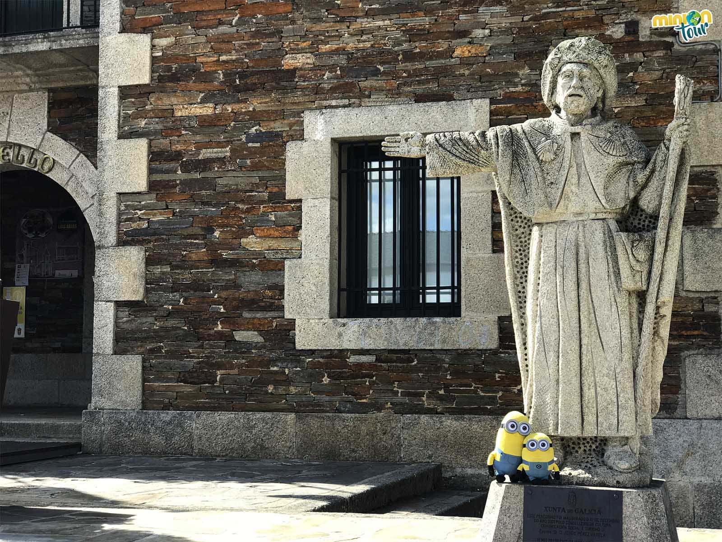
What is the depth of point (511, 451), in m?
4.266
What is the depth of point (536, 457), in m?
4.203
